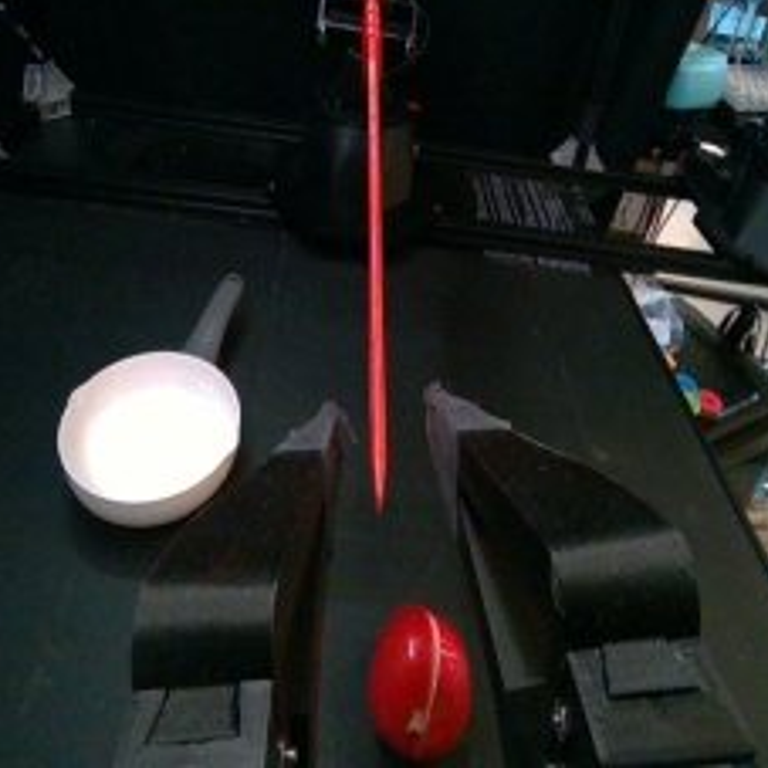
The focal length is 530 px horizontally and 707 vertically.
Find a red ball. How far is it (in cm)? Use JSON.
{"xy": [417, 674], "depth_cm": 25.7}
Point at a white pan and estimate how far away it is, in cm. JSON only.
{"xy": [147, 438], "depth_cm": 38.0}
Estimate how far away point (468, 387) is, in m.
0.464
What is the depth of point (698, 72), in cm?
80.0
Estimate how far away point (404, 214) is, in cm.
60.1
